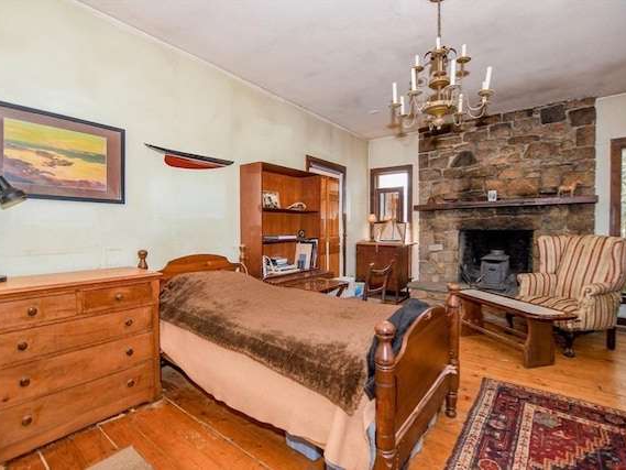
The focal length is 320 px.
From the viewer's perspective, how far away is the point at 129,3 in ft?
7.15

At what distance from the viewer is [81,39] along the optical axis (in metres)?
2.17

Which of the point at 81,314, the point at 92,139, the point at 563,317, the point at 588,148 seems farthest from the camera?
the point at 588,148

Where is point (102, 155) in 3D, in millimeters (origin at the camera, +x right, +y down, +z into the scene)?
(-1532, -576, 2286)

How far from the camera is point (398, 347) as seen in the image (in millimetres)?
1431

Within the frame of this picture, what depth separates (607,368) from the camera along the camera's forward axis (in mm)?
2824

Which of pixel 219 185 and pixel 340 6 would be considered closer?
pixel 340 6

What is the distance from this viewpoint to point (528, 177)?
4.51 metres

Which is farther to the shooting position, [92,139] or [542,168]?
[542,168]

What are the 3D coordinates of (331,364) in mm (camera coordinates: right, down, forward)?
(80, 573, 1417)

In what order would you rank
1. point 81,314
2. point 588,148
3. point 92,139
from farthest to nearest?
point 588,148, point 92,139, point 81,314

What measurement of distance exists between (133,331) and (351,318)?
1427 mm

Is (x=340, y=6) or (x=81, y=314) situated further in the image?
(x=340, y=6)

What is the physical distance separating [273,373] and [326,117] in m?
3.83

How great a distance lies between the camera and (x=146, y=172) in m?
2.56

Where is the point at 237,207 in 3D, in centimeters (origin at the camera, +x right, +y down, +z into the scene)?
(-79, -28, 328)

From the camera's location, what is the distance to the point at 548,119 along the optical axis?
14.3 feet

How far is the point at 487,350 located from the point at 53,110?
4.14 m

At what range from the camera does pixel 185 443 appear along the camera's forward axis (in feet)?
5.86

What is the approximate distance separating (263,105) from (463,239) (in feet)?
11.9

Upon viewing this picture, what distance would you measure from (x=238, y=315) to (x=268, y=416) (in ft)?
1.98

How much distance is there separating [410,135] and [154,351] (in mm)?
4887

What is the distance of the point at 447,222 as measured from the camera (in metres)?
5.08
